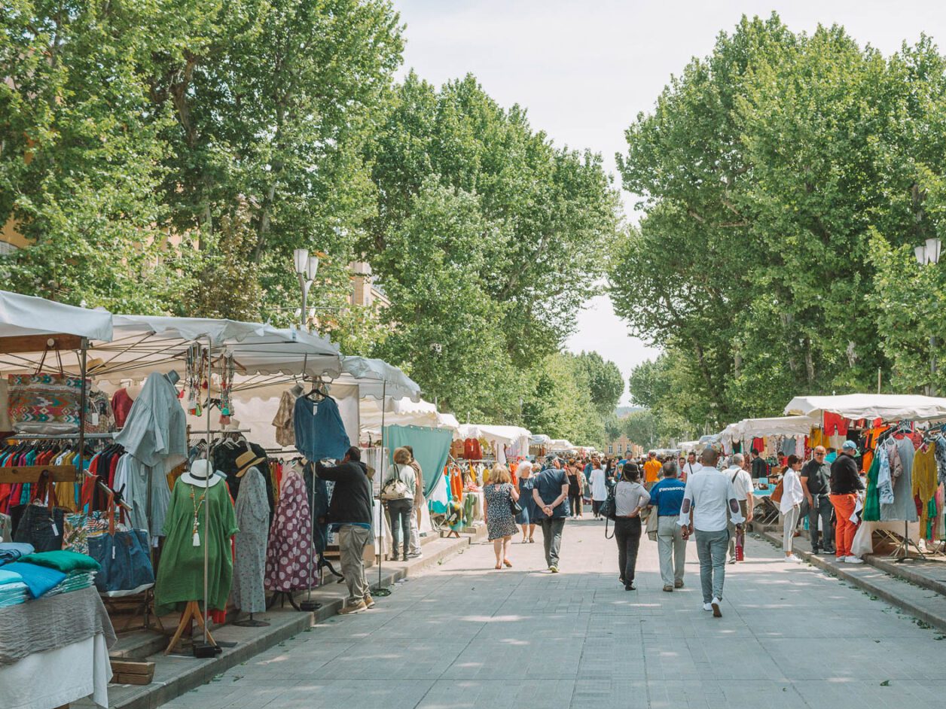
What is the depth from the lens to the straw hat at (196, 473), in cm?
907.0
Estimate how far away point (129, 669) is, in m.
7.625
